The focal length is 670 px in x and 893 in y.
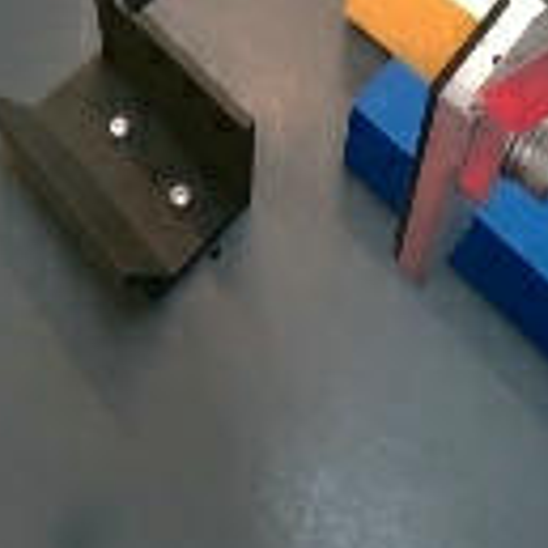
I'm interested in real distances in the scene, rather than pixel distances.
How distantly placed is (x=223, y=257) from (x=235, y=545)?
11.0 cm

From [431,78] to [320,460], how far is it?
0.18 m

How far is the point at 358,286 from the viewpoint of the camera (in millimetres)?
338

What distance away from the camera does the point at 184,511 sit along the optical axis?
290mm

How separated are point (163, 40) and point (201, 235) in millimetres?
78

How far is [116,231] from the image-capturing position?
0.32 metres

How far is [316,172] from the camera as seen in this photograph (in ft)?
1.20

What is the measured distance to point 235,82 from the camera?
0.39 m

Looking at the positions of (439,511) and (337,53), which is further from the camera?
(337,53)

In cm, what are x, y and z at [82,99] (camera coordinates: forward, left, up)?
(37.3, 11.0, 7.5)

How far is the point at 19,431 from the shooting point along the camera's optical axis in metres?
0.30

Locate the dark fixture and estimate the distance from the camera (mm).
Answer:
[125, 155], 358 mm

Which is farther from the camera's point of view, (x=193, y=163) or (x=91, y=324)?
(x=193, y=163)

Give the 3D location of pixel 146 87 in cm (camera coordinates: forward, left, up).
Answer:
(36.7, 7.2, 7.9)

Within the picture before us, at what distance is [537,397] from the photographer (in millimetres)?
319

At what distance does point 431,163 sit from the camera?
0.12 metres

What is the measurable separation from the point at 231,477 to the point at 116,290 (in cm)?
9.2

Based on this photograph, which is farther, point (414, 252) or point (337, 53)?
point (337, 53)
